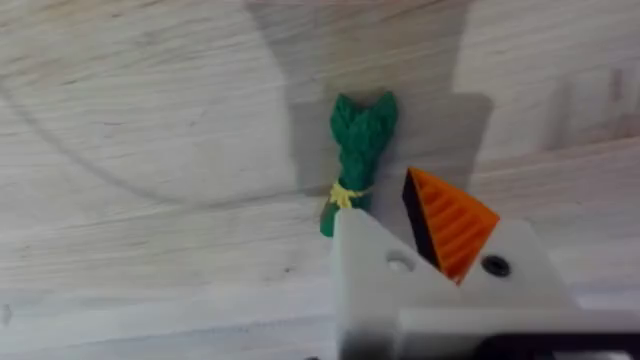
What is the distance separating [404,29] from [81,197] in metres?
0.227

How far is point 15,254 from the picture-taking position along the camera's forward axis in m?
0.266

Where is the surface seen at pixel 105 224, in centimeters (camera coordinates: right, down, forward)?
(-14.6, 2.8, 25.2)

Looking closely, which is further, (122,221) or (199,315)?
(199,315)

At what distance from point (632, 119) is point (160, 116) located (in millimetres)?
272

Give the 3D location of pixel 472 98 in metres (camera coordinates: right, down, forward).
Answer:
(0.086, -0.047, 0.202)

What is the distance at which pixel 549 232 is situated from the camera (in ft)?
0.823

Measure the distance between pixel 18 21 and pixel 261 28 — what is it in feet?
0.412

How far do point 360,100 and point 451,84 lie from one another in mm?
50

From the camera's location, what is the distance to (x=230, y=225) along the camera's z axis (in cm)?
25.1

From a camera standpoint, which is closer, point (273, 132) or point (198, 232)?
point (273, 132)

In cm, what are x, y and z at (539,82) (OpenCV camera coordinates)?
(12.0, -5.5, 19.7)

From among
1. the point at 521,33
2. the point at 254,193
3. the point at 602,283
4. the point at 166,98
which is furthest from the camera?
the point at 602,283

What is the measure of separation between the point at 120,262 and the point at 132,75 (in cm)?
14.2

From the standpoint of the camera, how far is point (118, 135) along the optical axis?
0.221 meters

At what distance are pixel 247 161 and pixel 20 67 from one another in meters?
0.133

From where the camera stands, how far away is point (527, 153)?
219mm

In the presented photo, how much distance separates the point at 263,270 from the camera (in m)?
0.271

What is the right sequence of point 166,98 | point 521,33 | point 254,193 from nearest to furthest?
point 521,33 → point 166,98 → point 254,193

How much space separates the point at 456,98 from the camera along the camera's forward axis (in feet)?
0.664

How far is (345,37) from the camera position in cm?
18.7

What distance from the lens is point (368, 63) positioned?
19.3 cm

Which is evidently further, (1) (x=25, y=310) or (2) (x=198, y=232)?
(1) (x=25, y=310)
